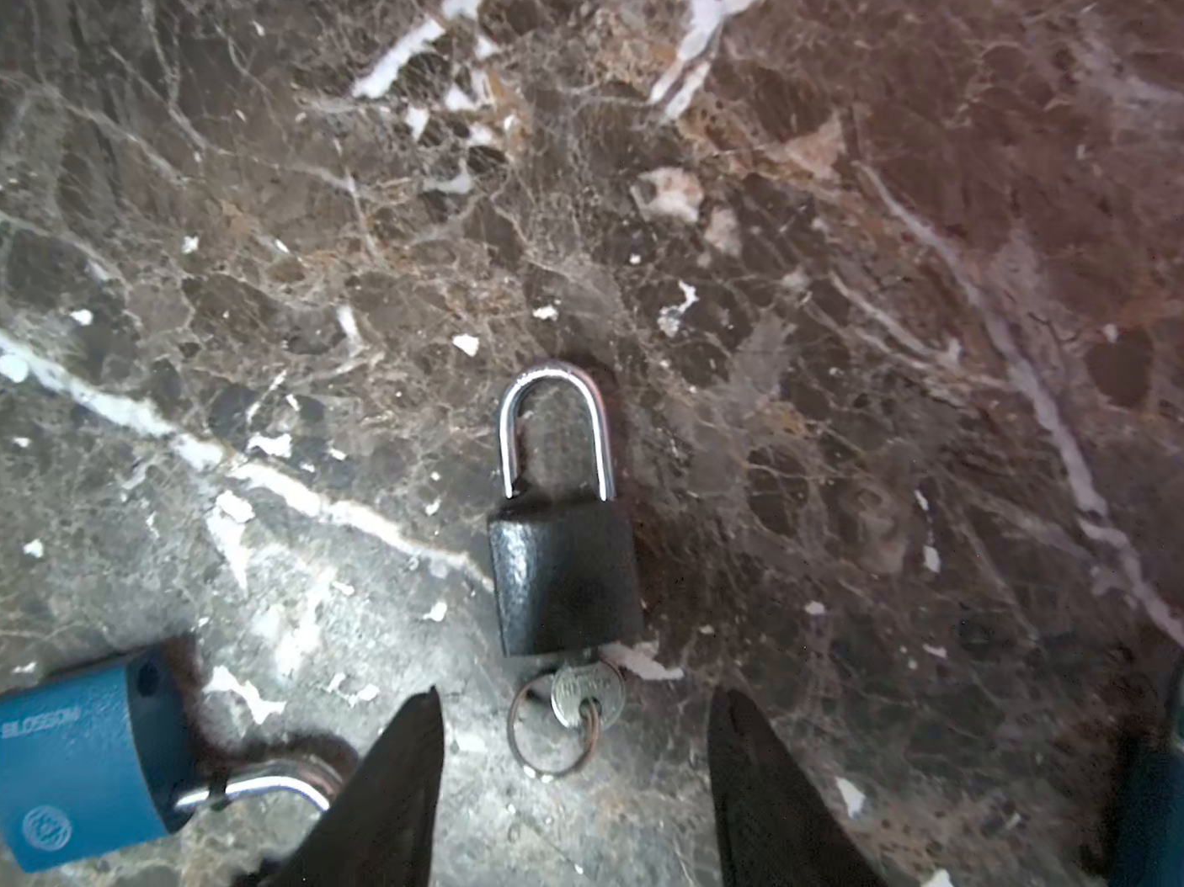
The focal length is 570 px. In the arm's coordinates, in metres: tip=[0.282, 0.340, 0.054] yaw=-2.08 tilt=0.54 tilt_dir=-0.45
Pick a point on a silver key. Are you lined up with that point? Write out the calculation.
Silver key: pixel (591, 682)
Where the gripper would land: (569, 662)
Gap right in the picture ≈ 0.004 m
Gap up in the picture ≈ -0.007 m
Picture right, in the arm's axes = (cos(yaw), sin(yaw)) = (cos(-2.08), sin(-2.08)) = (-0.487, -0.873)
Picture up, in the arm's axes = (-sin(yaw), cos(yaw)) = (0.873, -0.487)
Move = gap right × picture right + gap up × picture up = 0.004 × (-0.487, -0.873) + (-0.007) × (0.873, -0.487) = (-0.008, 0.000) m
Target = tip + move = (0.282, 0.340) + (-0.008, 0.000) = (0.274, 0.340) m
Distance to move = √((-0.008)² + 0.000²) = 0.008 m
Lined up (within 0.02 m)? 0.008 < 0.02, so yes
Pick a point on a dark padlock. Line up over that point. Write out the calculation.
Dark padlock: pixel (563, 544)
Where the gripper would land: (569, 662)
Gap right in the picture ≈ -0.002 m
Gap up in the picture ≈ 0.023 m
Picture right, in the arm's axes = (cos(yaw), sin(yaw)) = (cos(-2.08), sin(-2.08)) = (-0.487, -0.873)
Picture up, in the arm's axes = (-sin(yaw), cos(yaw)) = (0.873, -0.487)
Move = gap right × picture right + gap up × picture up = -0.002 × (-0.487, -0.873) + 0.023 × (0.873, -0.487) = (0.021, -0.009) m
Target = tip + move = (0.282, 0.340) + (0.021, -0.009) = (0.303, 0.331) m
Distance to move = √(0.021² + (-0.009)²) = 0.023 m
Already lined up (within 0.02 m)? 0.023 ≥ 0.02, so no
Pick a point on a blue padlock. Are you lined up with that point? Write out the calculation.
Blue padlock: pixel (81, 783)
Where the gripper would land: (569, 662)
Gap right in the picture ≈ -0.105 m
Gap up in the picture ≈ -0.025 m
Picture right, in the arm's axes = (cos(yaw), sin(yaw)) = (cos(-2.08), sin(-2.08)) = (-0.487, -0.873)
Picture up, in the arm's axes = (-sin(yaw), cos(yaw)) = (0.873, -0.487)
Move = gap right × picture right + gap up × picture up = -0.105 × (-0.487, -0.873) + (-0.025) × (0.873, -0.487) = (0.029, 0.104) m
Target = tip + move = (0.282, 0.340) + (0.029, 0.104) = (0.311, 0.444) m
Distance to move = √(0.029² + 0.104²) = 0.108 m
Lined up (within 0.02 m)? 0.108 ≥ 0.02, so no
